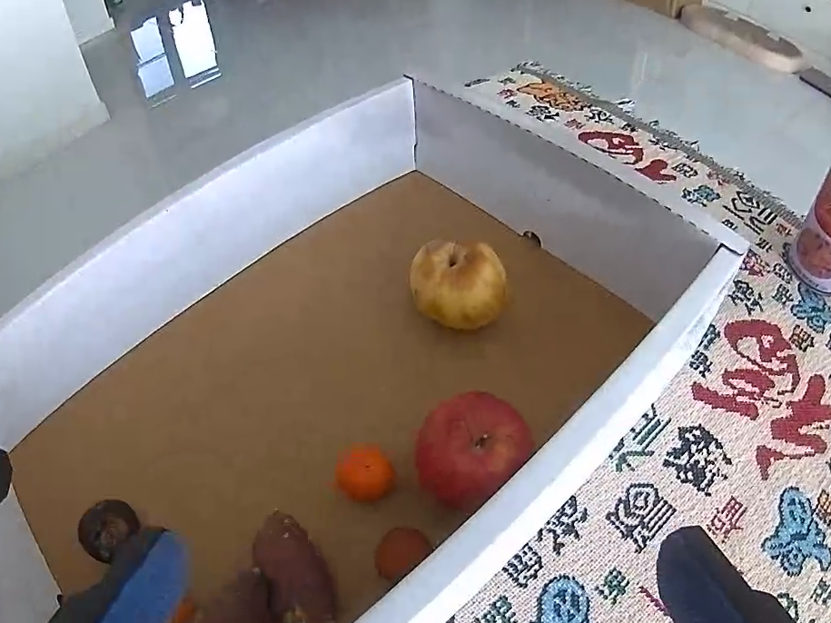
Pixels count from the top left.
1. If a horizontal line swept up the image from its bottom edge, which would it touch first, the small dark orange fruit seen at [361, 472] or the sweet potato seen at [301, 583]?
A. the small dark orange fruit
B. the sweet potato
B
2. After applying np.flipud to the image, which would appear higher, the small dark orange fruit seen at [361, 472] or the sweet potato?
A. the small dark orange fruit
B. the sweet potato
B
